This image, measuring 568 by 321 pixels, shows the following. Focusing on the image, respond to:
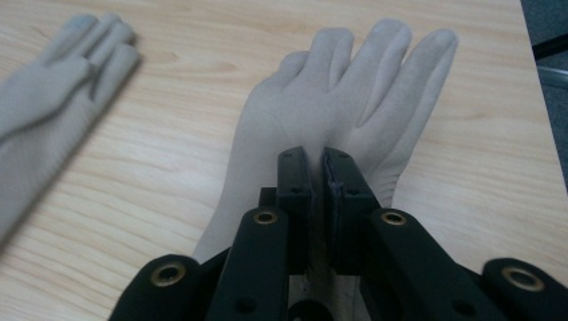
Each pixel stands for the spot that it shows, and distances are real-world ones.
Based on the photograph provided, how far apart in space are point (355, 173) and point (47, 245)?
170mm

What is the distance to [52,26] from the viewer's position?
254mm

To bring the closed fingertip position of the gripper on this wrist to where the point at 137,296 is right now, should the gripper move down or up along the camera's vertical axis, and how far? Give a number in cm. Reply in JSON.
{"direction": "down", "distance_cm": 1.8}

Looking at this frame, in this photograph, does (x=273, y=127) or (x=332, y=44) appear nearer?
(x=273, y=127)

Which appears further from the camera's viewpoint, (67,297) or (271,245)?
(67,297)

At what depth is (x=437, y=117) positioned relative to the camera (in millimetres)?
201

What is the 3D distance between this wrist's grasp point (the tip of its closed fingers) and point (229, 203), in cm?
3.9

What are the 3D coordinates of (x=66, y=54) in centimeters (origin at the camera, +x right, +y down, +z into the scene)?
(-15.9, -7.8, 21.1)

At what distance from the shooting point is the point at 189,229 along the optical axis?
0.524 feet

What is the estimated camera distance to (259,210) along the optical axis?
0.247 ft

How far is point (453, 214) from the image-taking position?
16.5 centimetres

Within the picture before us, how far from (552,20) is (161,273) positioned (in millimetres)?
1784

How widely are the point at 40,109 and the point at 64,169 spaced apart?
1.71 inches

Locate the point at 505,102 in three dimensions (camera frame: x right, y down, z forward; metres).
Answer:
(0.160, -0.042, 0.207)

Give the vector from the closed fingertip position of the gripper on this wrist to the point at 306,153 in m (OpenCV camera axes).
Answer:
(0.000, -0.009, 0.004)

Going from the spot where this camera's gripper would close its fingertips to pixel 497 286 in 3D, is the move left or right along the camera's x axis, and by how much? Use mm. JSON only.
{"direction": "right", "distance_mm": 30}

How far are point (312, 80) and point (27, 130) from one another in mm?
182

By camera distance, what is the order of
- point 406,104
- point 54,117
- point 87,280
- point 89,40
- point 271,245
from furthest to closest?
point 89,40 → point 54,117 → point 87,280 → point 406,104 → point 271,245

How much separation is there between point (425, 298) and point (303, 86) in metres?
0.114

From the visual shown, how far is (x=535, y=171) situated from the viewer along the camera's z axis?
7.02 inches

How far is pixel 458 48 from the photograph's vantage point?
237mm

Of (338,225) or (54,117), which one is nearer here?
(338,225)

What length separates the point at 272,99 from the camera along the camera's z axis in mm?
137

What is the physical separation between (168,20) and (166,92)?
0.088 meters

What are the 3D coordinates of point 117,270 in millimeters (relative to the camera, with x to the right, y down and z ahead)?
(-86, 57, 149)

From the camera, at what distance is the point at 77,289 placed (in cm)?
14.4

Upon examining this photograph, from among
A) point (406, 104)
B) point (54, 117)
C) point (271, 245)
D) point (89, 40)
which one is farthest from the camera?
point (89, 40)
